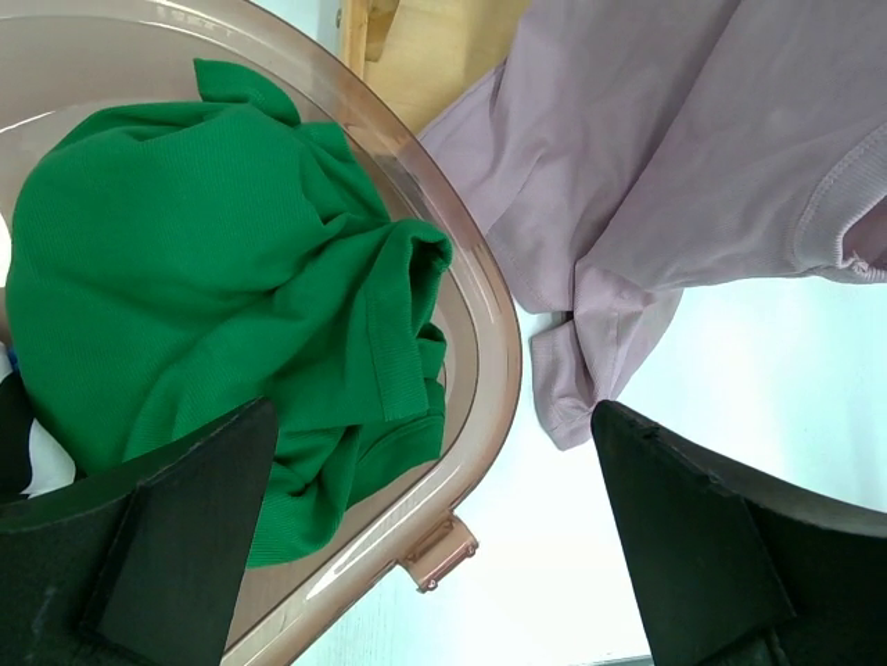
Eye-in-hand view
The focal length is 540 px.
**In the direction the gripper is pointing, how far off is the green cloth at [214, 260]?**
103mm

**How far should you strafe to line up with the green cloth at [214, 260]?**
104mm left

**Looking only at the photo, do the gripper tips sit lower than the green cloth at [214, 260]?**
yes

